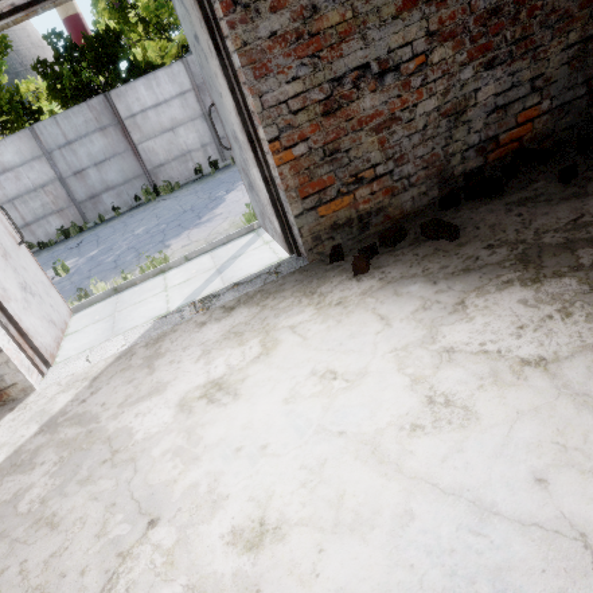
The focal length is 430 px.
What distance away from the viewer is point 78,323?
25.3 feet

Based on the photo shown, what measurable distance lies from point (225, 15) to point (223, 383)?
2247 millimetres

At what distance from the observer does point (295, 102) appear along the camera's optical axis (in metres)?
3.08

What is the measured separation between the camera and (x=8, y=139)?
14.8m

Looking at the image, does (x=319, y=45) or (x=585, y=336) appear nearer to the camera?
(x=585, y=336)

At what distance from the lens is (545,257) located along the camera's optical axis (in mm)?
2550

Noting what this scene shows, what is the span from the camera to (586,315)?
2052mm

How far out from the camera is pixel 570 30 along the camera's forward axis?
11.6 ft

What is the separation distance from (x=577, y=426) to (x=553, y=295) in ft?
2.81

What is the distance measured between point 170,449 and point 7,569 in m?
0.88

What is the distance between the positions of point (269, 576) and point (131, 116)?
16.9m

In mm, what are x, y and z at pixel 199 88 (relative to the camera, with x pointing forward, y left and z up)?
(15929, 3541, 7382)

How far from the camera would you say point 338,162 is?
332 cm

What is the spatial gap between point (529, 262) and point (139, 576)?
2505mm

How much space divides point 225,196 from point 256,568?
1167 cm

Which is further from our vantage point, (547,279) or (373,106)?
(373,106)

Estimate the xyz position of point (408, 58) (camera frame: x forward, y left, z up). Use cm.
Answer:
(322, -76, 163)

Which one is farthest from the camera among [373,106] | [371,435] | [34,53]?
[34,53]

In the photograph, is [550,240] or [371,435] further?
[550,240]

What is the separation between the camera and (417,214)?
12.0ft

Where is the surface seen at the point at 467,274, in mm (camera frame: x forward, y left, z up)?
(2651, -997, 111)

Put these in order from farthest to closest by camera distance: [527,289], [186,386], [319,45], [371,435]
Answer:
[319,45]
[186,386]
[527,289]
[371,435]

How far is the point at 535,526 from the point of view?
1.32m
